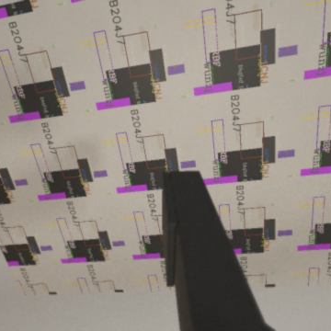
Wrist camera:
Across and up/down, how far is the sheet of paper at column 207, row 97 from where the TCP is pointing? Answer in a sentence. You'd go 6.3 centimeters to the right and 1.2 centimeters up.
Estimate how much forward motion is left before the fingertips draw even with the sheet of paper. Tell me briefly. Estimated 8.7 centimeters.
